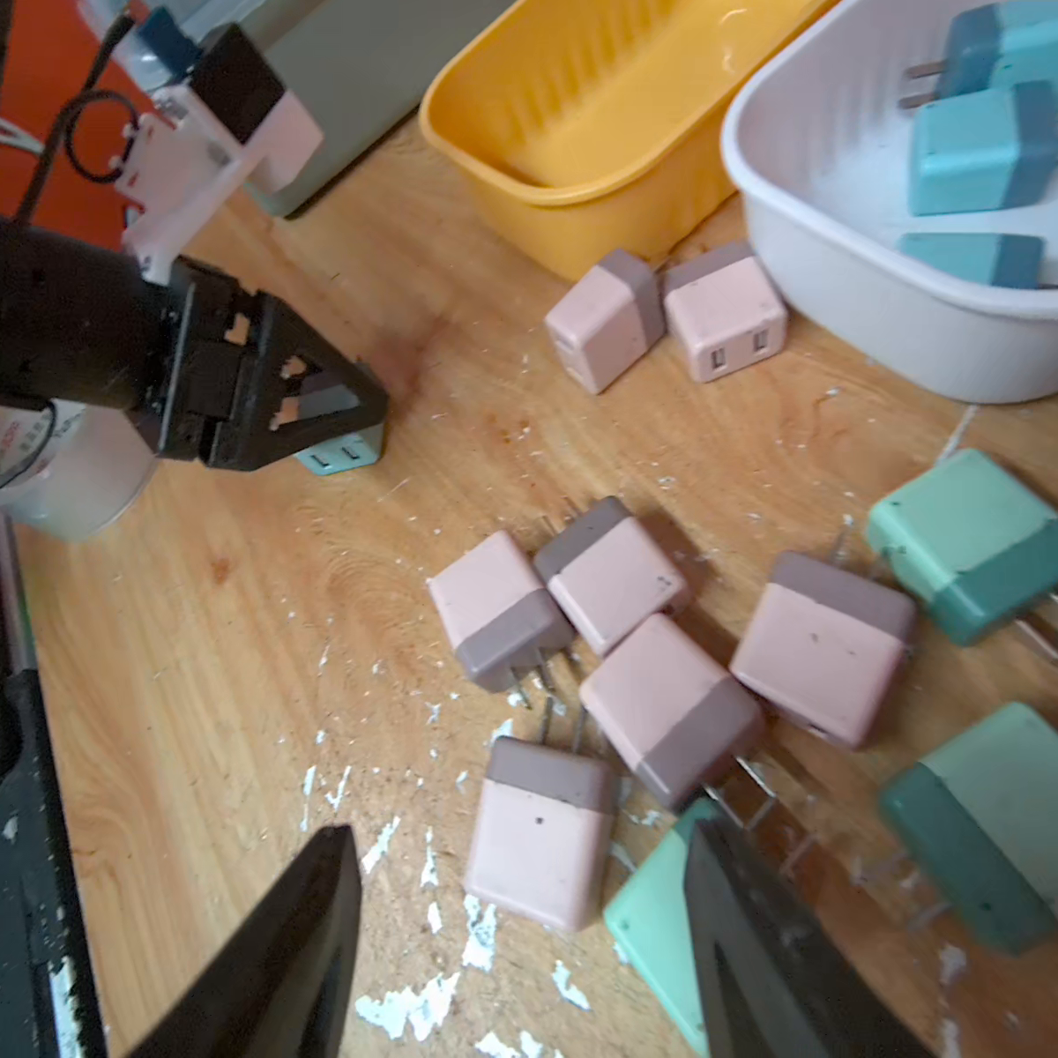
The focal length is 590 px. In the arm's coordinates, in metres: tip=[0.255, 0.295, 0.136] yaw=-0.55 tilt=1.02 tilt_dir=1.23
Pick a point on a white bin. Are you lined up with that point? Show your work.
White bin: pixel (818, 126)
Where the gripper would land if it went straight down: (627, 868)
Gap right in the image ≈ 0.112 m
Gap up in the image ≈ 0.275 m
Image right, in the arm's axes = (cos(yaw), sin(yaw)) = (cos(-0.55), sin(-0.55)) = (0.853, -0.523)
Image up, in the arm's axes = (-sin(yaw), cos(yaw)) = (0.523, 0.853)
Move = gap right × image right + gap up × image up = 0.112 × (0.853, -0.523) + 0.275 × (0.523, 0.853) = (0.239, 0.176) m
New position = tip + move = (0.255, 0.295) + (0.239, 0.176) = (0.494, 0.471) m
Length of the move = √(0.239² + 0.176²) = 0.297 m
Lined up (within 0.02 m)? 0.297 ≥ 0.02, so no
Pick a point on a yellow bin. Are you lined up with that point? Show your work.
Yellow bin: pixel (577, 108)
Where the gripper would land if it went straight down: (627, 868)
Gap right in the image ≈ -0.001 m
Gap up in the image ≈ 0.397 m
Image right, in the arm's axes = (cos(yaw), sin(yaw)) = (cos(-0.55), sin(-0.55)) = (0.853, -0.523)
Image up, in the arm's axes = (-sin(yaw), cos(yaw)) = (0.523, 0.853)
Move = gap right × image right + gap up × image up = -0.001 × (0.853, -0.523) + 0.397 × (0.523, 0.853) = (0.207, 0.339) m
New position = tip + move = (0.255, 0.295) + (0.207, 0.339) = (0.462, 0.634) m
Length of the move = √(0.207² + 0.339²) = 0.397 m
Lined up (within 0.02 m)? 0.397 ≥ 0.02, so no
